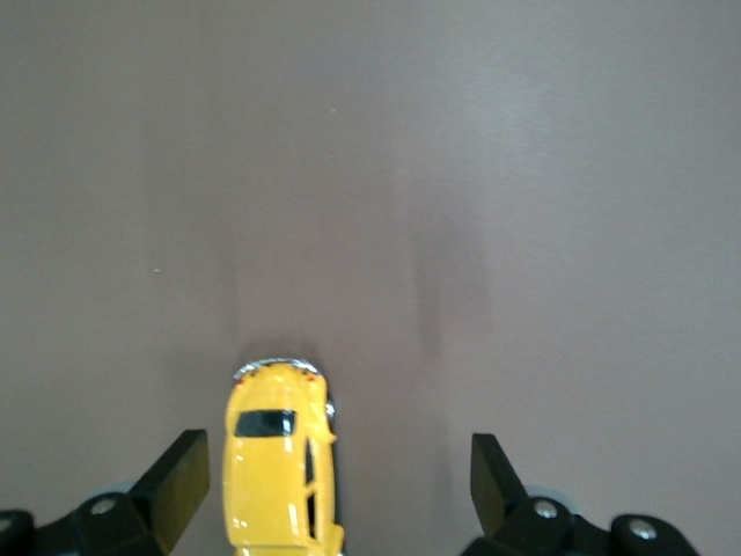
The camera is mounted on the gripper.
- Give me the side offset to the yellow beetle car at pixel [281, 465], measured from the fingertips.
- My estimate is 25 mm left.
